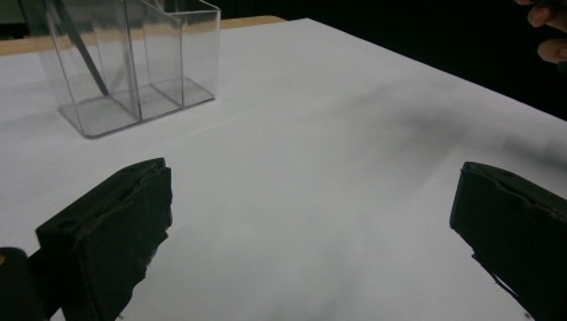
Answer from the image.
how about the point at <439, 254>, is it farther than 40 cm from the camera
No
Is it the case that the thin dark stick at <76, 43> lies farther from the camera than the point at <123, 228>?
Yes
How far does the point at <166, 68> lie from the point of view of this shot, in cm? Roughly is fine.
Approximately 24 cm
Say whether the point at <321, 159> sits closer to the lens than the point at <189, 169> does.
No
